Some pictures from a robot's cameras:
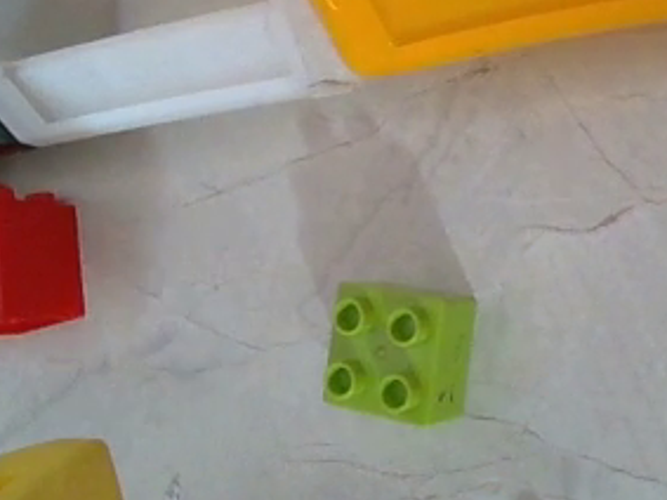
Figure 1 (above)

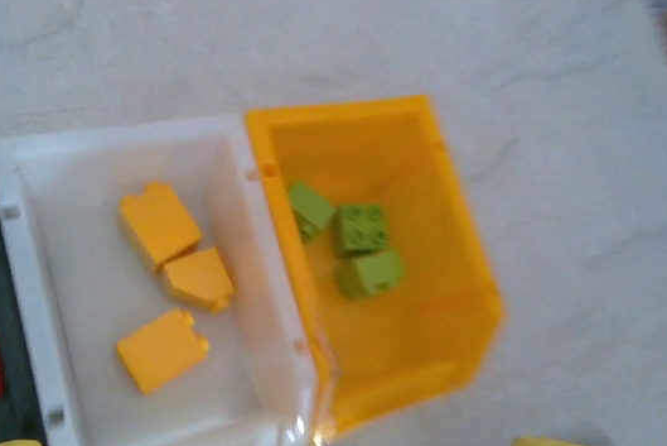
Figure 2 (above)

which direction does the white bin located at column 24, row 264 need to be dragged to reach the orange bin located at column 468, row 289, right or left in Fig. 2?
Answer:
right
